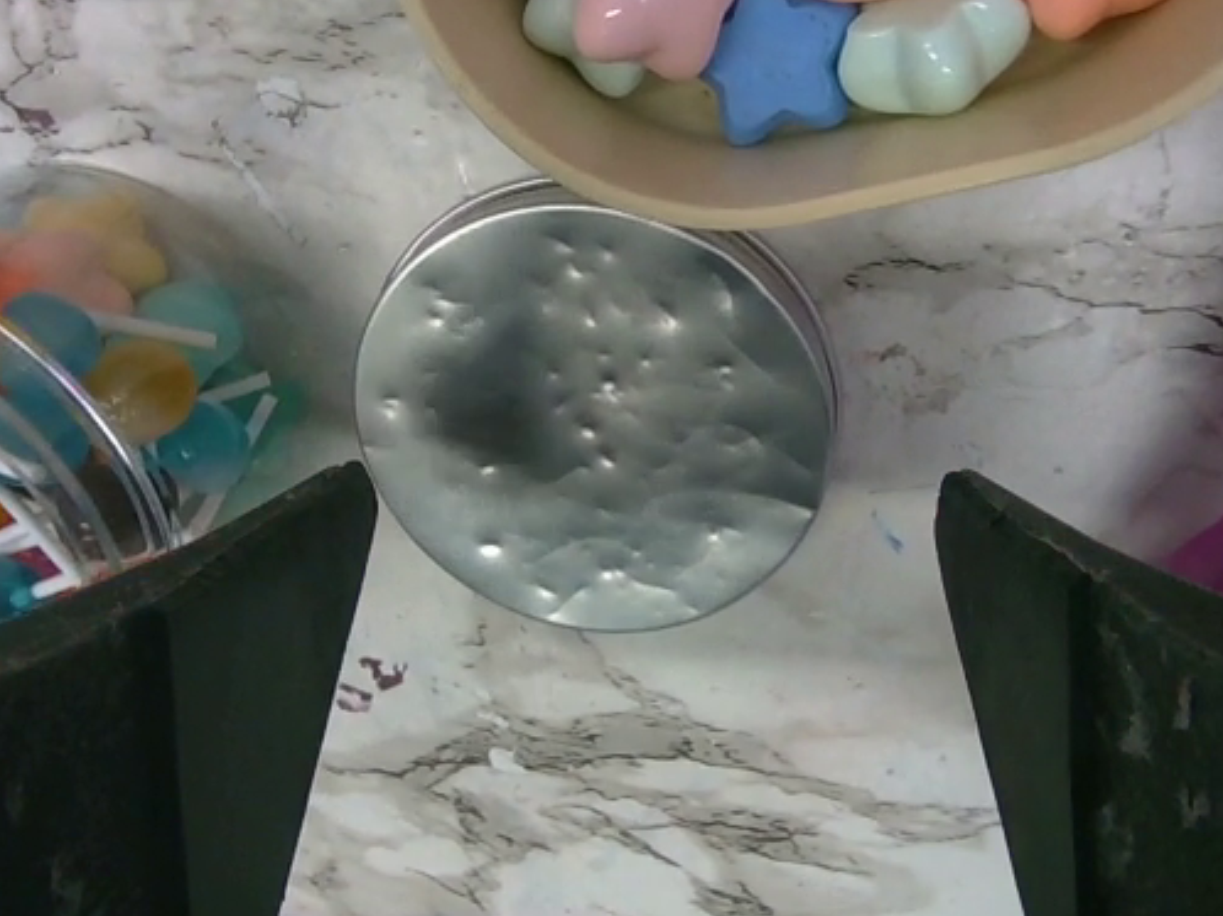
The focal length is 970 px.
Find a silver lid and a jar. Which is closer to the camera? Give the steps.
Silver lid: at (600, 396), depth ≈ 16.1 cm
Jar: at (99, 401), depth ≈ 13.6 cm
Compare the depths: 13.6 < 16.1
Answer: jar
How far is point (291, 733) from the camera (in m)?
0.120
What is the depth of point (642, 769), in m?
0.212
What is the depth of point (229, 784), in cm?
10.4
